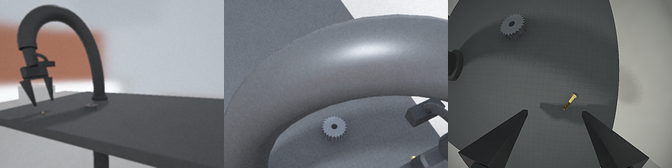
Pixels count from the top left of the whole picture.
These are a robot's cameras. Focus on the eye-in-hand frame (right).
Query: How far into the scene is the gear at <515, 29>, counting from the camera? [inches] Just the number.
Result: 6.2
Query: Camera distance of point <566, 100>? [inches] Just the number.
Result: 6.7
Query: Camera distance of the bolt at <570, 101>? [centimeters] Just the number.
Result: 16.3
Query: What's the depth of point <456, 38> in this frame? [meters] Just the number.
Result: 0.183
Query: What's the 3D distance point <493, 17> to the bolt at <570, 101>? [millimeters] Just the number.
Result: 274
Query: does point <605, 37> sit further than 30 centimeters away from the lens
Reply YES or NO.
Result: NO
